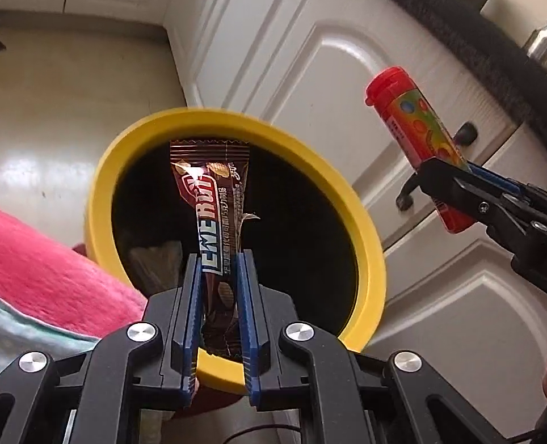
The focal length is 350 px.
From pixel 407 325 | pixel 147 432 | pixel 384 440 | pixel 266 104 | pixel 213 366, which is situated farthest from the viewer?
pixel 266 104

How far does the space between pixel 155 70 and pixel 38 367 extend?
4.375 ft

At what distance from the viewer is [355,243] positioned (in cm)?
35.3

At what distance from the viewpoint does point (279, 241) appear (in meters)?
0.435

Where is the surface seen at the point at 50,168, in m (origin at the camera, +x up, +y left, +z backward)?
(0.132, 0.580, -0.773)

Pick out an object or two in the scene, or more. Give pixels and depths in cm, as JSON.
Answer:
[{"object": "yellow-rimmed bin", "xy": [371, 253], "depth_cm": 33.8}, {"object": "tube", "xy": [420, 140], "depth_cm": 16.2}]

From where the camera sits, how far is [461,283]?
12.62 inches

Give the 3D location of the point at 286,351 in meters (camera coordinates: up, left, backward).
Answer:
(-0.031, -0.004, -0.080)

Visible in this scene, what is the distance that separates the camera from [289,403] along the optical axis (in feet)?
0.234

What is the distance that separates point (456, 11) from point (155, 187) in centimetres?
35.5

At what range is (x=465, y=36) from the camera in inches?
10.45

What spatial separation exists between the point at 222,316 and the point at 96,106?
106.9cm

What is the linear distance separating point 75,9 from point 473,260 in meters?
1.443

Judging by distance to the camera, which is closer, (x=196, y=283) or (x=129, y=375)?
(x=129, y=375)

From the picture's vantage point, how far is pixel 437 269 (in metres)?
0.345

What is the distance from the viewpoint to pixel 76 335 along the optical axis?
12.9 centimetres

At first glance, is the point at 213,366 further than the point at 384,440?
Yes

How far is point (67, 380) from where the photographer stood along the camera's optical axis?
0.209ft
